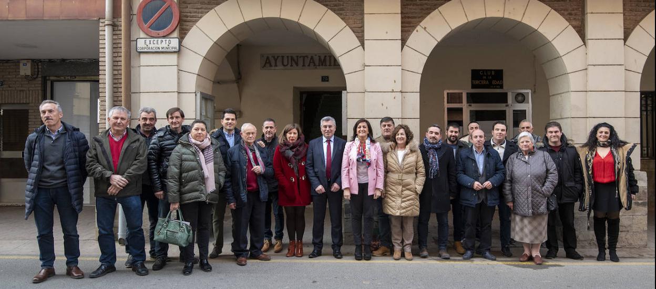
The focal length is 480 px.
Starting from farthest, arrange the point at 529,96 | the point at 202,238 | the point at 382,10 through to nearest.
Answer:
1. the point at 529,96
2. the point at 382,10
3. the point at 202,238

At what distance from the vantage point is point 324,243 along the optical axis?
7078 millimetres

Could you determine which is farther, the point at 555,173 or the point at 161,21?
the point at 161,21

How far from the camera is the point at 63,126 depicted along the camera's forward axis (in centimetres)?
528

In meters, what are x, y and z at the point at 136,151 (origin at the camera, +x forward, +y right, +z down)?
(5.32, -2.12, 0.08)

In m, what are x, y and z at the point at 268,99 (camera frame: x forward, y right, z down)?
(11.55, -1.44, -1.08)

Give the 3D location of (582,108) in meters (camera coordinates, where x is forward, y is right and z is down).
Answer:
(7.57, 4.01, -0.57)

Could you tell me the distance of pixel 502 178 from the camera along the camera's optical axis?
19.9 feet

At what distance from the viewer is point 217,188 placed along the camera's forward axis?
5484 millimetres

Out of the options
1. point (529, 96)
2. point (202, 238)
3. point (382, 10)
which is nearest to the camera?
point (202, 238)

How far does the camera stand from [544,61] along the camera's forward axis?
8312 mm

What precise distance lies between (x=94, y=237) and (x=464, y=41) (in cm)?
823

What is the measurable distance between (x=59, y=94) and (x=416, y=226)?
943 cm

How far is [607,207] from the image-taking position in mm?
6078

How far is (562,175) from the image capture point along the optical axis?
618 cm

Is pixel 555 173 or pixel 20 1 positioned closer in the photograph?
pixel 555 173

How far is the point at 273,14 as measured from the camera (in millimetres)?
7637

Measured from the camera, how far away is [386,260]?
20.0ft

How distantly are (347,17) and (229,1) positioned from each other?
190 cm

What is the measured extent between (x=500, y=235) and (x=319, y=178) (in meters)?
2.88

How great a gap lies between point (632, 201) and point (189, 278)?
18.9 ft

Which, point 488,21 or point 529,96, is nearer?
point 488,21

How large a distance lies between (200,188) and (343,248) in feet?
8.17
